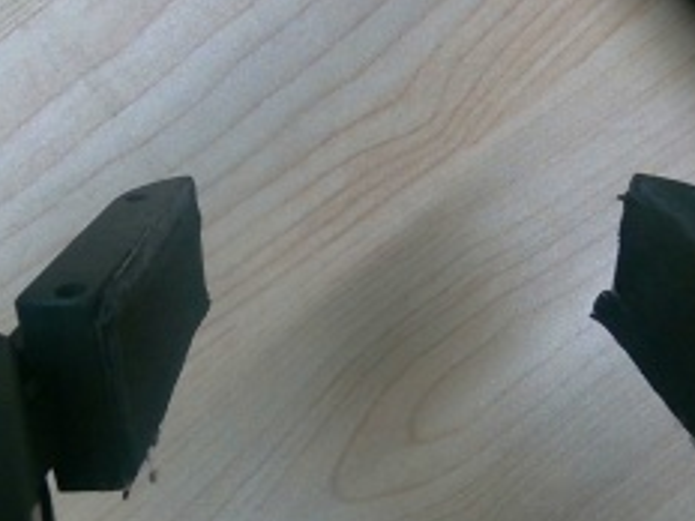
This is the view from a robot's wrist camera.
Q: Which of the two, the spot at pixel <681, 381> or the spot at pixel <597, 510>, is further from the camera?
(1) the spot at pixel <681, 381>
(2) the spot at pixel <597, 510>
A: 2
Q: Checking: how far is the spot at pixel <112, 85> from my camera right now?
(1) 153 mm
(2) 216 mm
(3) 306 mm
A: 1
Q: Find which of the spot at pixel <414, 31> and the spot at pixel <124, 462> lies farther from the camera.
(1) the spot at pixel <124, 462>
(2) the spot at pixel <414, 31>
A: 2
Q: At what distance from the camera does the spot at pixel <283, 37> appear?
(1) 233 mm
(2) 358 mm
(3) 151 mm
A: 3
